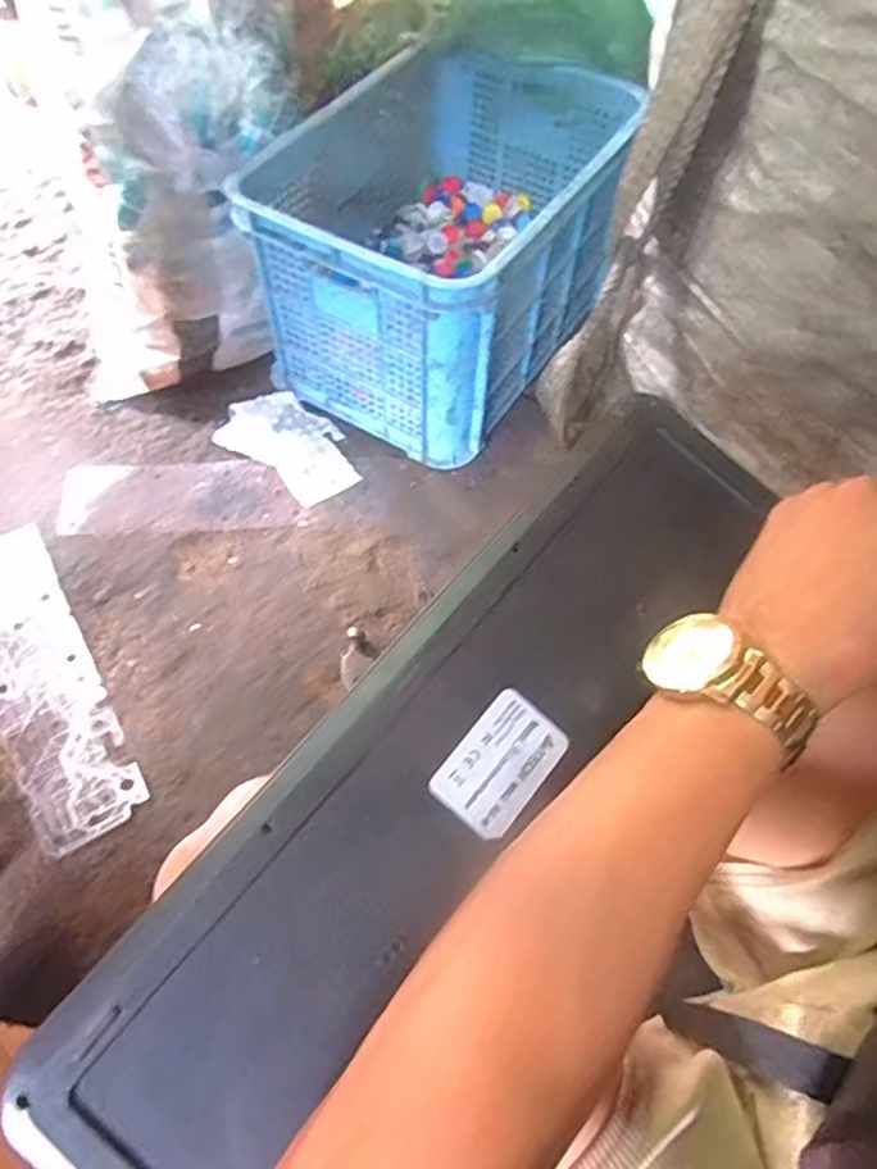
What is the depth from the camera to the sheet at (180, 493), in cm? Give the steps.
Opposite edges: (55, 520), (304, 511)
Actual span across the line of sight ≈ 33.9 cm
Span in pixels = √((304 − 55)² + (520 − 511)²) = 249 px
Focal length ≈ 720 px
Depth = focal length × actual span ÷ span in pixels = 720 × 33.9 ÷ 249 = 98.0 cm
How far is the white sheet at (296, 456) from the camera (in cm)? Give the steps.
Opposite edges: (232, 404), (349, 489)
Actual span across the line of sight ≈ 20.2 cm
Span in pixels = √((349 − 232)² + (489 − 404)²) = 145 px
Depth = focal length × actual span ÷ span in pixels = 720 × 20.2 ÷ 145 = 100.3 cm
